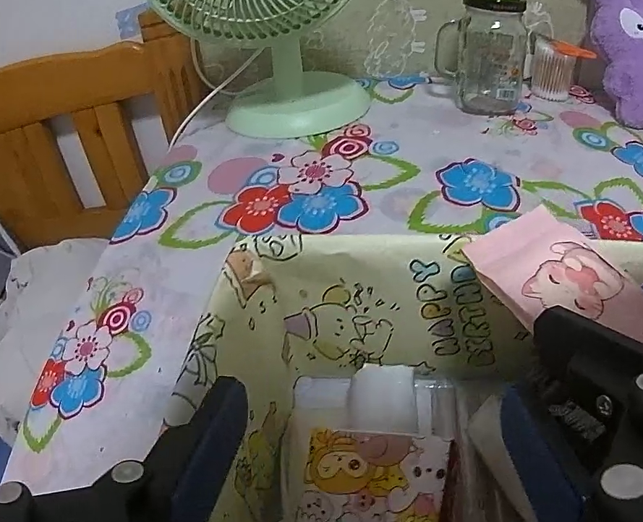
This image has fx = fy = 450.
- Please verify whether the lens is less than 76 cm from the spot at 275,22. Return a boolean.
- true
- Which sits in front relative to the camera, the yellow pack at 366,515 or the spot at 84,156?
- the yellow pack at 366,515
- From where this photo was taken, how far away is the spot at 329,48?
- 56.8 cm
